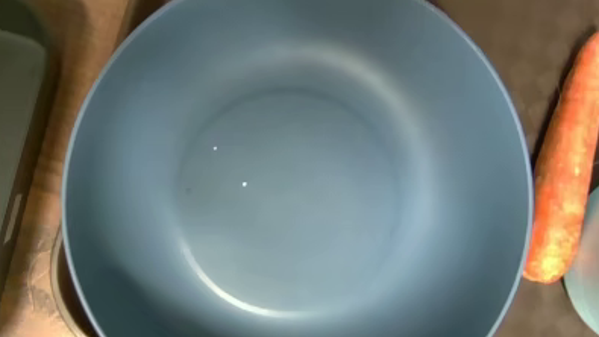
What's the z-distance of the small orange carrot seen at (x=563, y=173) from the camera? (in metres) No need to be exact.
0.24 m

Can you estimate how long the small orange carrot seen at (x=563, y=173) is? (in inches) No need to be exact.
5 in

